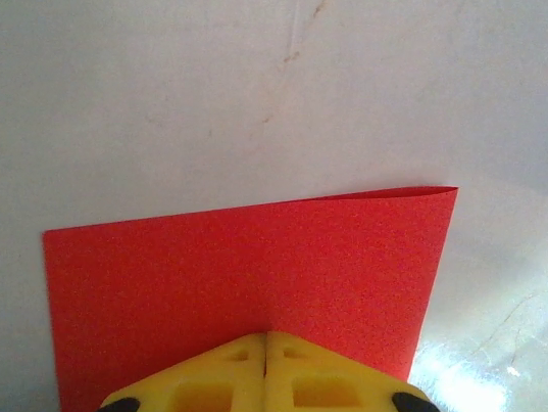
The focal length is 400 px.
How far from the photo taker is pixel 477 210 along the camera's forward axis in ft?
0.415

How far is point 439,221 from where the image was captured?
11.3 cm

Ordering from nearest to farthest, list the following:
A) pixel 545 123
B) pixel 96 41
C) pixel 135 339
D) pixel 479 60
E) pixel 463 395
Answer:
1. pixel 96 41
2. pixel 135 339
3. pixel 479 60
4. pixel 545 123
5. pixel 463 395

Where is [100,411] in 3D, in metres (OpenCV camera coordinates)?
(-0.027, 0.032, 0.061)

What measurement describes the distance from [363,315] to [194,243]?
5.6 cm

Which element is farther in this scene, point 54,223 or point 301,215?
point 301,215

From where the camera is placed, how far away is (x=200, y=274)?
0.077m

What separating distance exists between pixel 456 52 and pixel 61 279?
0.321ft

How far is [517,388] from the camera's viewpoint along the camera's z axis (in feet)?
0.682

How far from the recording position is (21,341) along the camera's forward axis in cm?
6.2

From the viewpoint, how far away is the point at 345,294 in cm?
10.1

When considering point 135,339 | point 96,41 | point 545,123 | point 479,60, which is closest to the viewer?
point 96,41

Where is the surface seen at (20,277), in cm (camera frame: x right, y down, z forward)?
(-3.8, 1.1, 5.9)

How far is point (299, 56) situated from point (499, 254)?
0.371ft

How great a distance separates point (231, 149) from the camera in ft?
0.235

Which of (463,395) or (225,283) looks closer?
(225,283)

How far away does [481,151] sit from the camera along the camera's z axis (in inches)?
4.59

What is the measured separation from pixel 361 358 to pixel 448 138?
0.065m

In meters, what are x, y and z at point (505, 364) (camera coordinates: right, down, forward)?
(0.106, 0.072, 0.186)

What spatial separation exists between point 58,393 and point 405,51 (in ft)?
0.315

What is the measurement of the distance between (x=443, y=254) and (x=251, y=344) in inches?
2.78

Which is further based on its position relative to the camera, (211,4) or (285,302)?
(285,302)

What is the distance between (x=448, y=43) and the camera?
0.094 m
